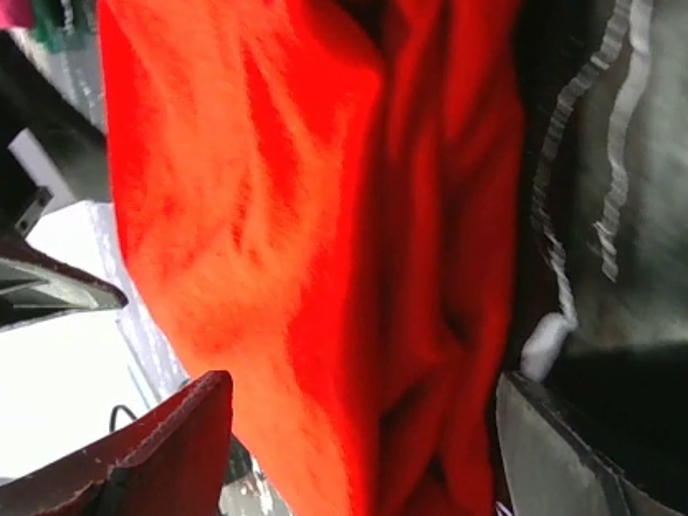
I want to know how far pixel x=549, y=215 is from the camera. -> About 12.2 cm.
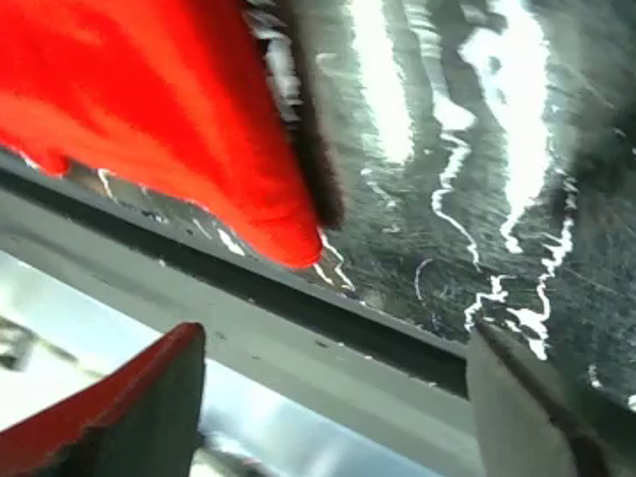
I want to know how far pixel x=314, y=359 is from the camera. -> About 30.0 cm.
